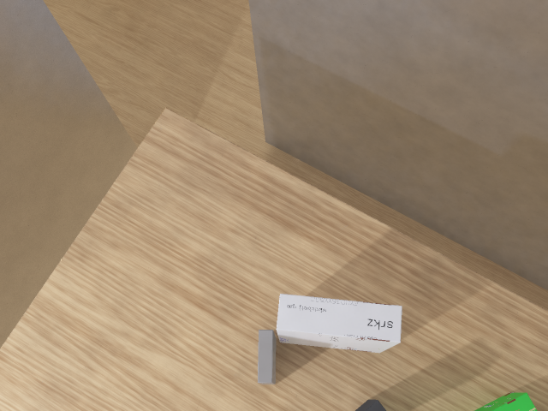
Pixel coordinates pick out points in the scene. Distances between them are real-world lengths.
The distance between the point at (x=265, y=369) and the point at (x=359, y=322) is 128 mm.
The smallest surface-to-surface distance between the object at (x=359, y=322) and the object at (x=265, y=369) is 6 mm.
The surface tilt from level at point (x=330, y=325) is 0°.
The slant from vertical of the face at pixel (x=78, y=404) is 90°.
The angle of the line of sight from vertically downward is 17°.
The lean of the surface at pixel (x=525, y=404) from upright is 90°.
